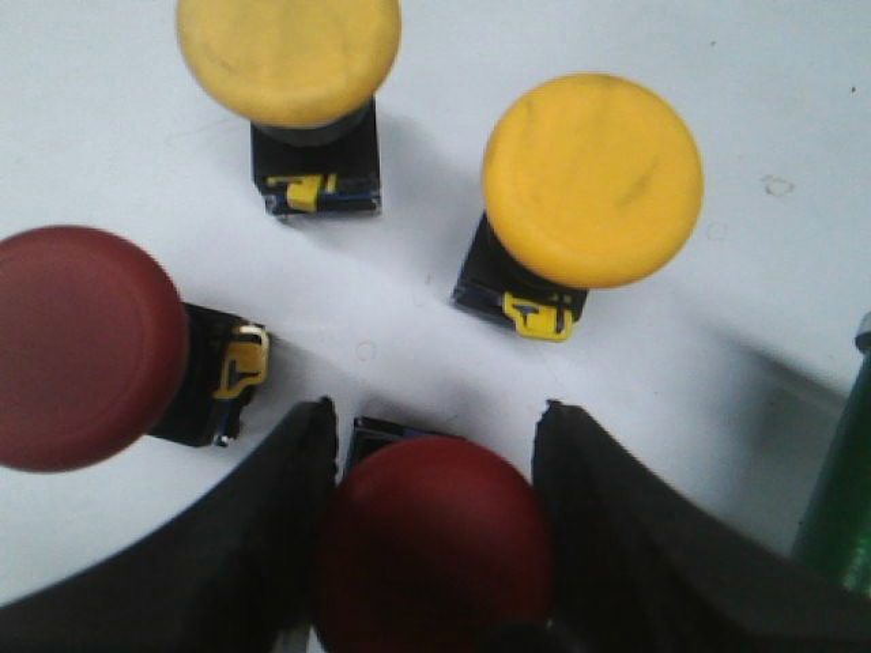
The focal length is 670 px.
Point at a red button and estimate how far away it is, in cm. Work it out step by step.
Position in the image: (91, 312)
Edge pixels: (93, 229), (93, 461)
Size in the image = 461 - 229 = 232 px
Actual size ≈ 3.6 cm
Depth = focal length × actual size / size in the image = 670 × 3.6 / 232 = 10.4 cm
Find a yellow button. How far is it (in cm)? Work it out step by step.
Position in the image: (594, 182)
Edge pixels: (483, 180), (702, 180)
Size in the image = 702 - 483 = 219 px
Actual size ≈ 3.7 cm
Depth = focal length × actual size / size in the image = 670 × 3.7 / 219 = 11.3 cm
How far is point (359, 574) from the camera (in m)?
0.098
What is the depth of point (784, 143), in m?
0.197
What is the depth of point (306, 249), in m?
0.182
